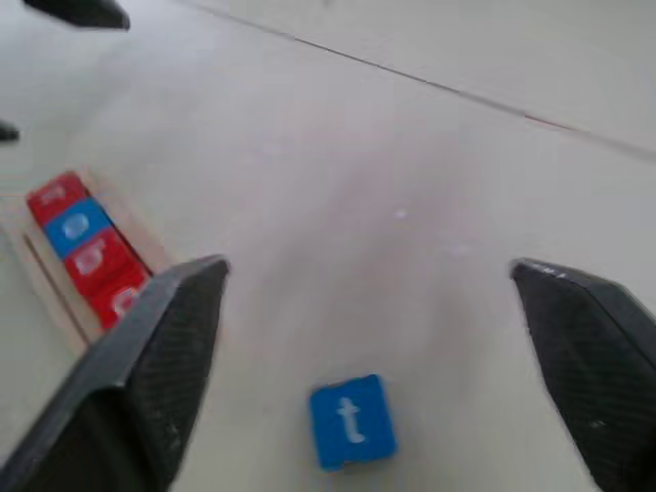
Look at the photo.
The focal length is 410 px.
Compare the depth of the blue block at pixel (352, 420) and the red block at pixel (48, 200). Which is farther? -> red block
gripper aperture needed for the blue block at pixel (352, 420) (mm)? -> 29
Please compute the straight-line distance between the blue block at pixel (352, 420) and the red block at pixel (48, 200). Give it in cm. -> 22.5
